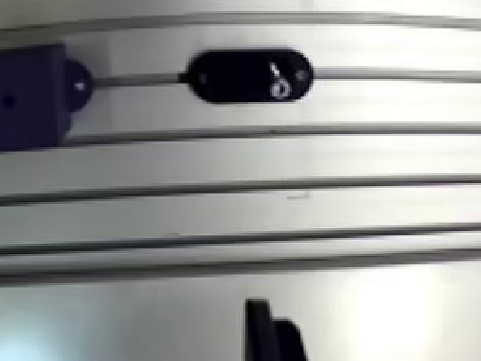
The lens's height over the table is 53.4 cm.
